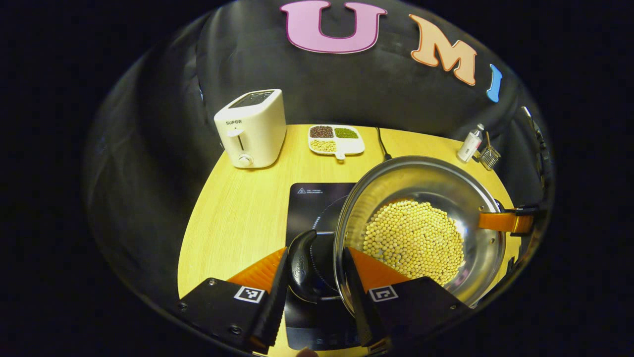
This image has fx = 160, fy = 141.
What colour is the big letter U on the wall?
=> The letter U is pink.
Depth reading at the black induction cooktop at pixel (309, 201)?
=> roughly 9.6 in
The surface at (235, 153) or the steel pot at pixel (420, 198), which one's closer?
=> the steel pot at pixel (420, 198)
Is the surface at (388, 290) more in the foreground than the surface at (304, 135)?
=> yes
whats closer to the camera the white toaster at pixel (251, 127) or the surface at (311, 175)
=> the white toaster at pixel (251, 127)
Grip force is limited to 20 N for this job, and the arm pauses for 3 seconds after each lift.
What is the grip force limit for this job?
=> 20 N
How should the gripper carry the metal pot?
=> Hold it firmly and keep it level.
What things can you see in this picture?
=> There is a toaster, a metal pot of round beans, a divided dish of beans, a black cooktop, a wooden table and some big letters on the wall.
